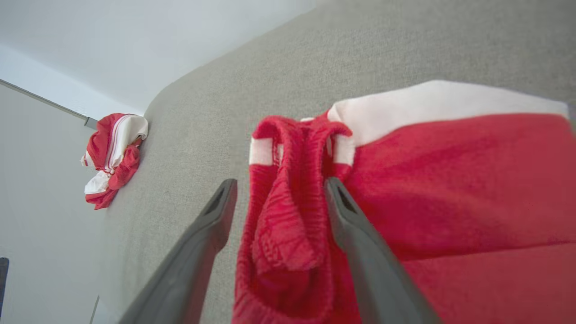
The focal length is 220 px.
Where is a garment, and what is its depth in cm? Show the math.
Location: (110, 155)
Opposite edges: (87, 148), (136, 170)
Size in pixels = sqrt((136 - 87)^2 + (170 - 148)^2) = 54 px
Physical size ≈ 9.7 cm
Depth = focal length * physical size / size in pixels = 220 * 9.7 / 54 = 39.5 cm
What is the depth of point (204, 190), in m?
0.25
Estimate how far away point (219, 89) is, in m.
0.32
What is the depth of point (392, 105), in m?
0.14
